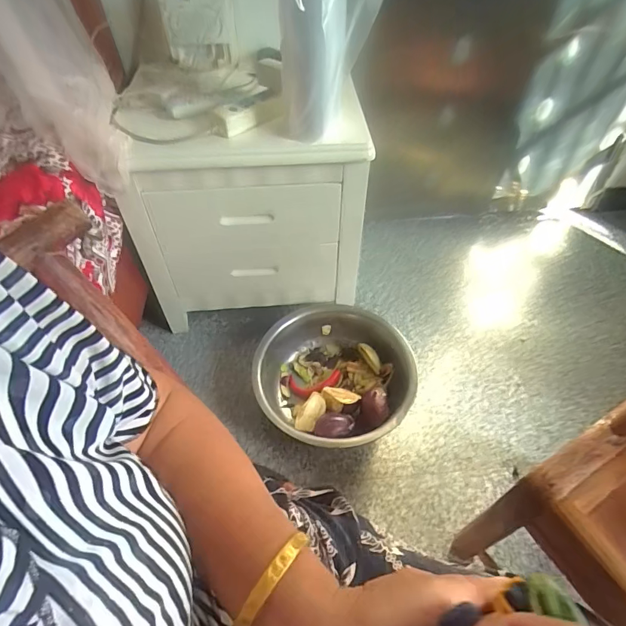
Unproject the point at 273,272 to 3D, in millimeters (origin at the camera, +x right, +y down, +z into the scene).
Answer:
(-87, -91, 933)

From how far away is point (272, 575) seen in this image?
0.218 metres

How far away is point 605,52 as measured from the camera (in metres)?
1.112

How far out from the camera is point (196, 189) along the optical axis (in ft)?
2.439

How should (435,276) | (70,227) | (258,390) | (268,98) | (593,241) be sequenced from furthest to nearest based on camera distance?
(593,241), (435,276), (258,390), (268,98), (70,227)

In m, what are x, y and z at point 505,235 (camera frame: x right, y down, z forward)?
(0.667, -0.268, 1.446)

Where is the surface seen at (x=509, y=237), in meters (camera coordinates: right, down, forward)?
(0.668, -0.257, 1.421)

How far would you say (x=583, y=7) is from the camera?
1018 millimetres

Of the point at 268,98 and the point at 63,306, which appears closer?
the point at 63,306

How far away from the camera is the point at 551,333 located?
1093 millimetres

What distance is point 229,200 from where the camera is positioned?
0.776m

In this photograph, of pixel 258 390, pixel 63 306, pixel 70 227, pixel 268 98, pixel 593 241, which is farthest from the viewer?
pixel 593 241

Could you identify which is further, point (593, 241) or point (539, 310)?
point (593, 241)

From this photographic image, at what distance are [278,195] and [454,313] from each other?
2.021 ft

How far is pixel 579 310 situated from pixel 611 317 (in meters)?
0.081

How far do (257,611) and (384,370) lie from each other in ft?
2.558

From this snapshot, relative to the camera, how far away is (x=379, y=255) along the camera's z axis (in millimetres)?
1263

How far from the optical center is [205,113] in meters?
0.706

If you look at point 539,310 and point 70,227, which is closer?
point 70,227

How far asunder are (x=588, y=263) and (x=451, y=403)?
715 millimetres

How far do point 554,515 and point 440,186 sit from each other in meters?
1.081

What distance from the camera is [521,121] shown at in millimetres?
1231

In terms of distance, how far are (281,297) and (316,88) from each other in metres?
0.443
